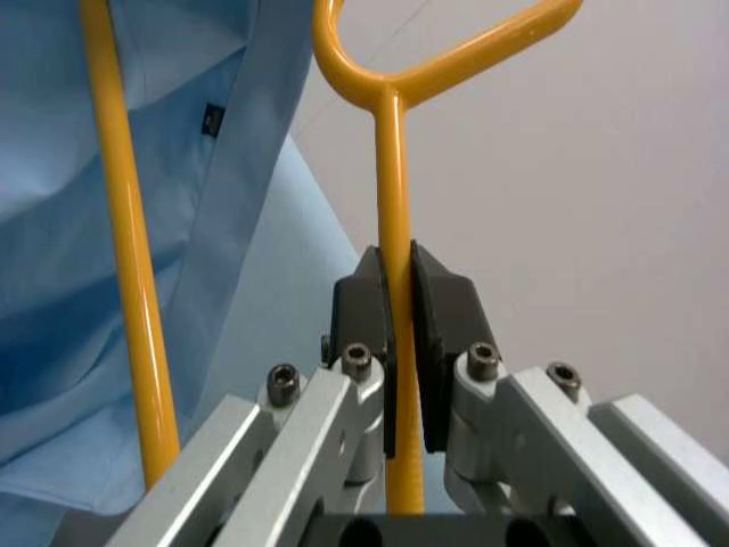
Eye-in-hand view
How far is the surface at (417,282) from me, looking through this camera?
approx. 11.6 cm

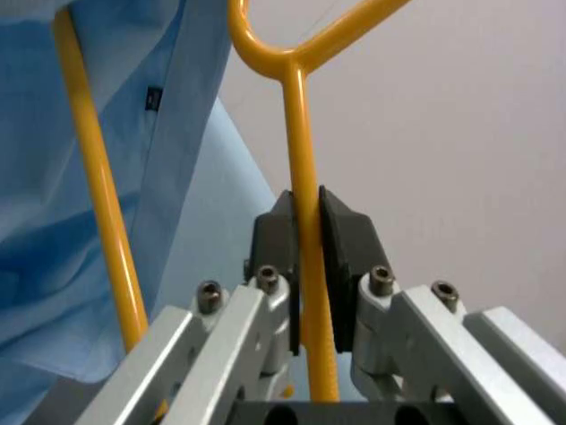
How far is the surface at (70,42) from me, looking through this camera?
approx. 14.2 cm

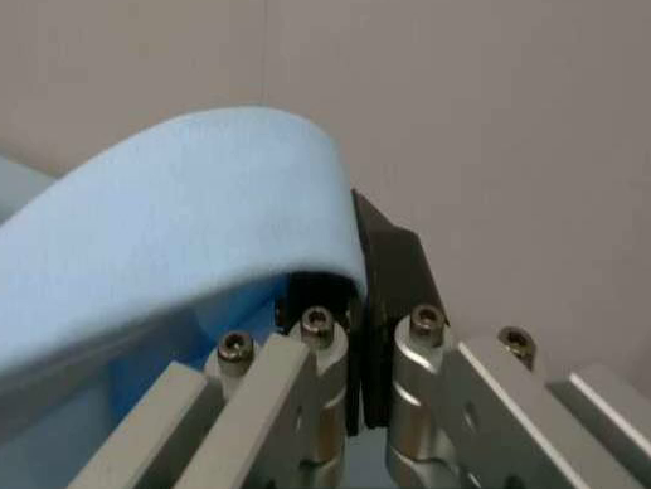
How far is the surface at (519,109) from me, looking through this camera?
approx. 61.9 cm

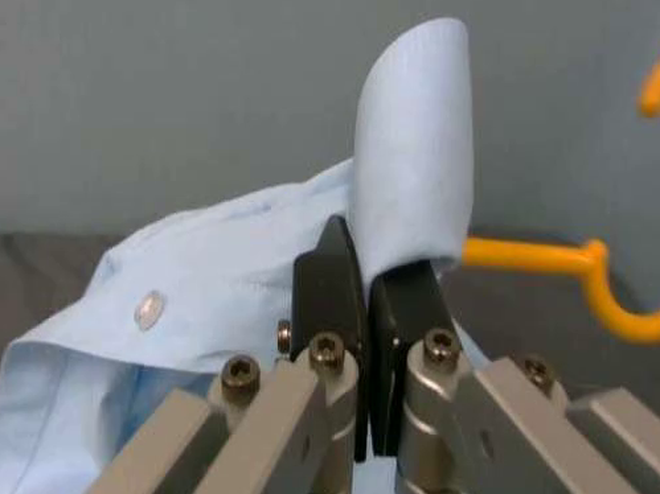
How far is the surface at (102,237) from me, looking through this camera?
approx. 54.8 cm

